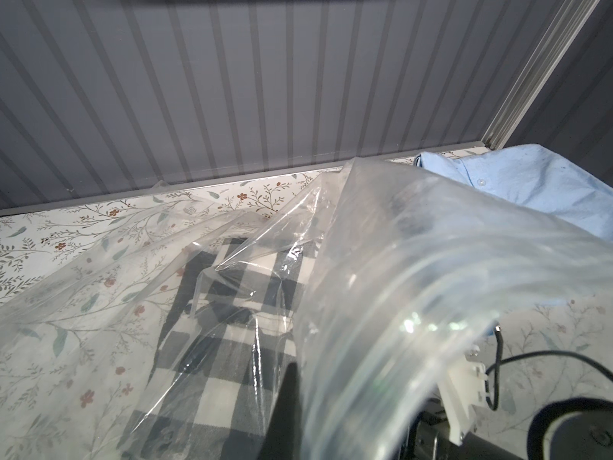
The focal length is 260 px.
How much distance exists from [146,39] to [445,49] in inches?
19.89

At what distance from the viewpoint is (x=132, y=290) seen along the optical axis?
381mm

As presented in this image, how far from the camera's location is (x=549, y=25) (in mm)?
510

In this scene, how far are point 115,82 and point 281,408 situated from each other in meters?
0.494

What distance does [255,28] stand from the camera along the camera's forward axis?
384 millimetres

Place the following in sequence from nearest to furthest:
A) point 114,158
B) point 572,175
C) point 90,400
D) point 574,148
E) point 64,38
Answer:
point 90,400 → point 64,38 → point 572,175 → point 114,158 → point 574,148

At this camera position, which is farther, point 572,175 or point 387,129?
point 387,129

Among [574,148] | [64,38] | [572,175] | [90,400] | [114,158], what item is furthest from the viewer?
[574,148]

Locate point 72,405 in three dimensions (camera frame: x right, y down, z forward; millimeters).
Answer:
(-274, 192, 294)

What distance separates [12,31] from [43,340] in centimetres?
37.5

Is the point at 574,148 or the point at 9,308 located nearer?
the point at 9,308

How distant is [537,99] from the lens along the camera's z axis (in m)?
0.584

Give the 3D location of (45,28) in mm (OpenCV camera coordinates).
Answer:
(-338, -244, 323)

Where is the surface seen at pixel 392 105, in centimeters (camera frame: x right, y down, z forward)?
(17.8, -24.1, 54.1)

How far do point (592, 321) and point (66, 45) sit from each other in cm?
83.2

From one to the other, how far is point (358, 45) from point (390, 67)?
7.9cm

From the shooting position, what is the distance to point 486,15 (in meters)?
0.462

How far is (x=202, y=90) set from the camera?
1.387 ft

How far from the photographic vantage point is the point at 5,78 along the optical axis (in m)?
0.346

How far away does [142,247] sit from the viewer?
0.427m

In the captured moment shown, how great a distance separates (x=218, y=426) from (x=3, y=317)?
34.9 centimetres

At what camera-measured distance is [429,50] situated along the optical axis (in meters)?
0.478

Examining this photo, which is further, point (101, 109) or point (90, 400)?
point (101, 109)
